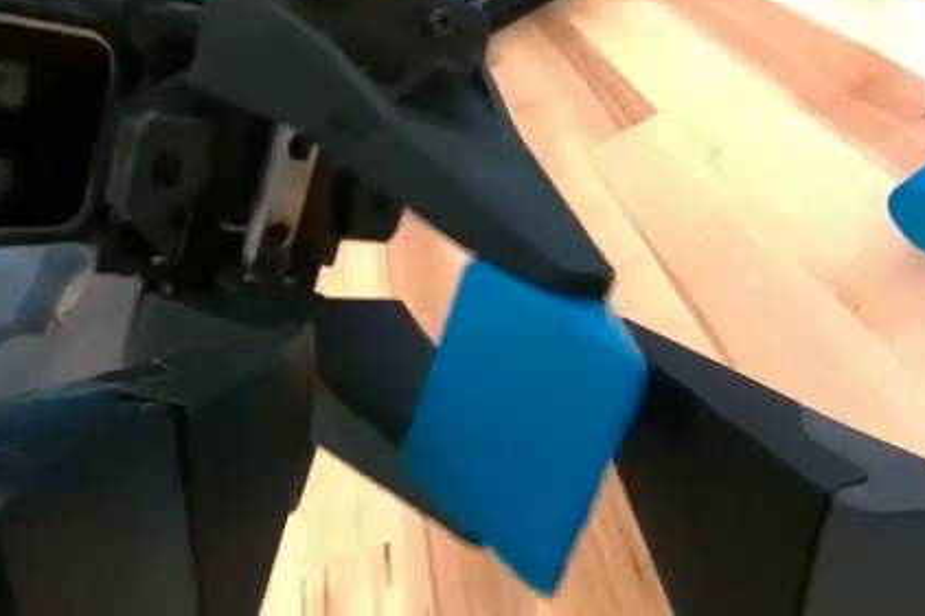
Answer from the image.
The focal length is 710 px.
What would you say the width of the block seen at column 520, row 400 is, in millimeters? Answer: About 29 millimeters
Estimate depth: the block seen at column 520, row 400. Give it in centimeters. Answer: About 9.6 centimeters
